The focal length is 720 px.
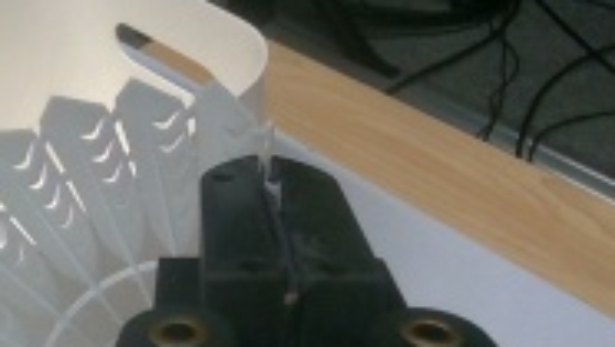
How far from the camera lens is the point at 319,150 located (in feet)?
1.670

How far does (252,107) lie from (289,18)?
4.804 feet

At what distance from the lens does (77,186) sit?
6.46 inches

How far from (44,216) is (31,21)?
10.55 inches

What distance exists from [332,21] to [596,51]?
56.7 cm

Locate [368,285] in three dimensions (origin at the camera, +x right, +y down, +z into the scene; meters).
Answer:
(0.006, 0.012, 0.080)

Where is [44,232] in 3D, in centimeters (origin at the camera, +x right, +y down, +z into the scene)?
(-6.2, 1.4, 16.1)

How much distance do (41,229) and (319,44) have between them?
60.45 inches

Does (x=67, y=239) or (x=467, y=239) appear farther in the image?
(x=467, y=239)

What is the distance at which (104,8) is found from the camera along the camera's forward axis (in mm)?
384

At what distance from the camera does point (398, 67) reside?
1609 millimetres

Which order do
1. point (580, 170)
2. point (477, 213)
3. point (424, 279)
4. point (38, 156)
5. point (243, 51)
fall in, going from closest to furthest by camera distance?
1. point (38, 156)
2. point (243, 51)
3. point (424, 279)
4. point (477, 213)
5. point (580, 170)

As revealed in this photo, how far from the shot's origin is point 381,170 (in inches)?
19.57

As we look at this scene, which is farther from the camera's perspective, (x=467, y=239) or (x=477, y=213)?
(x=477, y=213)

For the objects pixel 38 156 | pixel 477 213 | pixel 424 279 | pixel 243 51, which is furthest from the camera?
pixel 477 213

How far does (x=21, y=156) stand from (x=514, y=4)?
1.740m

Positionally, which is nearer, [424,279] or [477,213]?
[424,279]

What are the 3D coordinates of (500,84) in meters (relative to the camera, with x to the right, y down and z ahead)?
(0.390, -0.184, 1.572)

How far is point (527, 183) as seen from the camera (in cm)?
49.2

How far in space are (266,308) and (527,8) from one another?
180.2cm

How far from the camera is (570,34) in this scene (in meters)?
1.693

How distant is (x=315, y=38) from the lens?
1.686 m

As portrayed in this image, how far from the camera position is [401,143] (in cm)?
51.7
